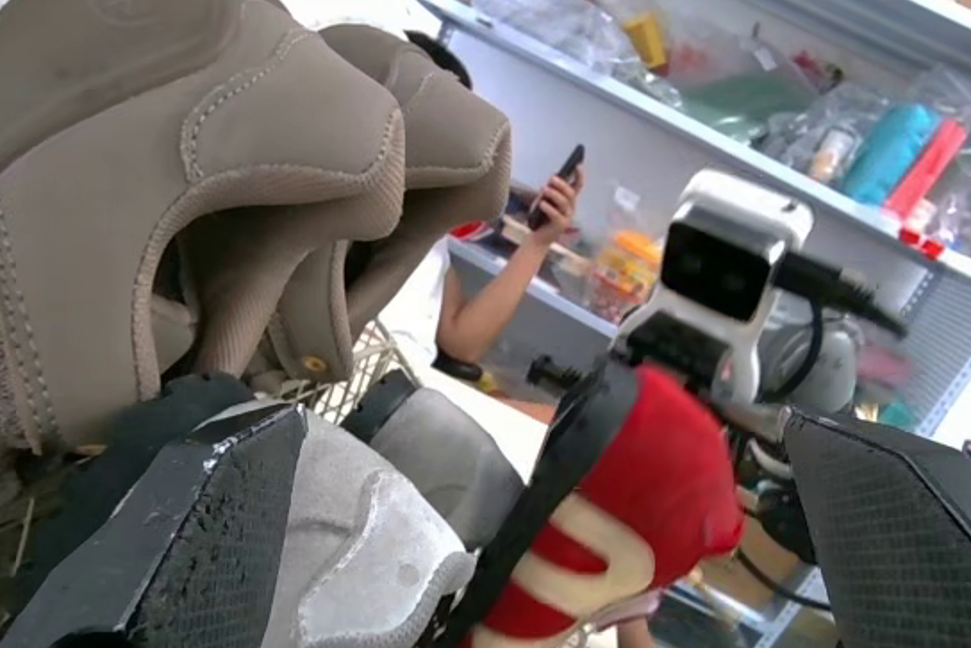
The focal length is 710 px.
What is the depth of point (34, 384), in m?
0.115
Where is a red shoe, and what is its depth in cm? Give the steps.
Position in the image: (629, 498)
Edges: (432, 645), (715, 419)
Span in pixels = √((715 - 432)² + (645 - 419)²) = 362 px
Actual span ≈ 10.7 cm
Distance from the camera = focal length × actual span / span in pixels = 710 × 10.7 / 362 = 21.0 cm
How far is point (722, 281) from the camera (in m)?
0.259
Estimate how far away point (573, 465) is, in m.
0.200
